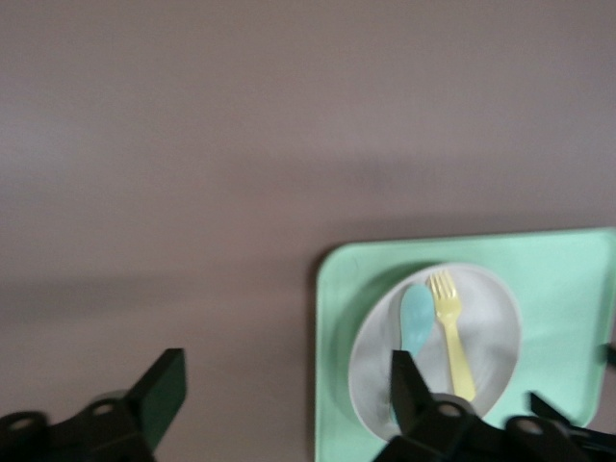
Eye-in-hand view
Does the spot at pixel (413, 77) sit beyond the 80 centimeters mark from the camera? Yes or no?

No

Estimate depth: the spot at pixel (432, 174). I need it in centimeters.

36.4 centimeters

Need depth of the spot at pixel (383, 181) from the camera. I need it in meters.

0.351 meters

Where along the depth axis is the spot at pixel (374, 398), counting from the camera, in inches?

15.1 inches

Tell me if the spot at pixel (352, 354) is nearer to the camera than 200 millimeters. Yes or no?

No

